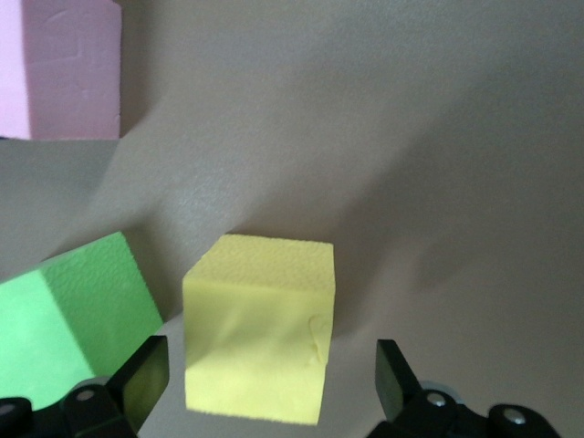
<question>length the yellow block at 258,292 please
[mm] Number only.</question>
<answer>83</answer>
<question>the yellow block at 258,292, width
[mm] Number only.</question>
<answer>59</answer>
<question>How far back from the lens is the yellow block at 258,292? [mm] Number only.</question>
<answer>137</answer>
